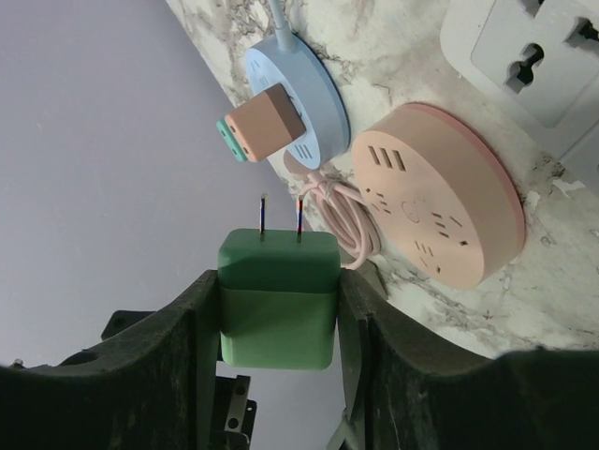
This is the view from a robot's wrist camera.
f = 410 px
Find the depth of the spot at pixel (460, 177). Measure in metres.
Answer:
0.184m
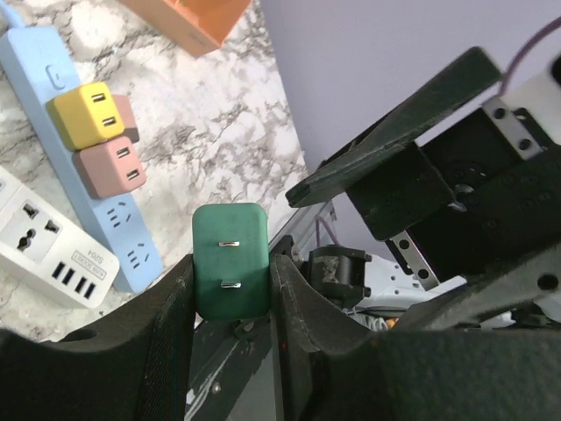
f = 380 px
Find the depth of the spot at pixel (490, 135). Measure in metres.
Answer:
0.211m
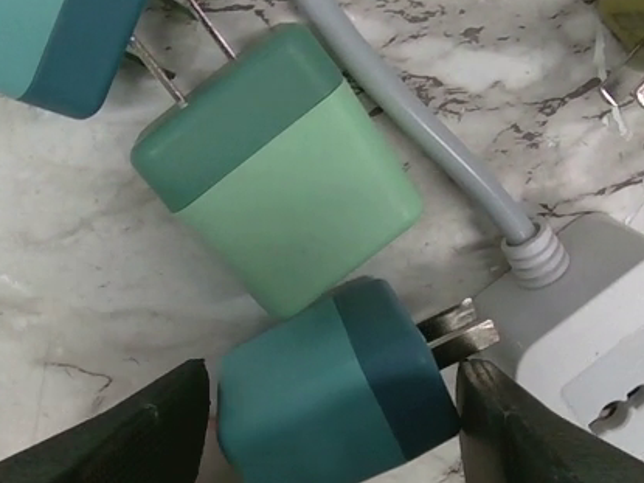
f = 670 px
Find the depth of the spot at pixel (106, 423). Measure in metres.
Answer:
0.105m
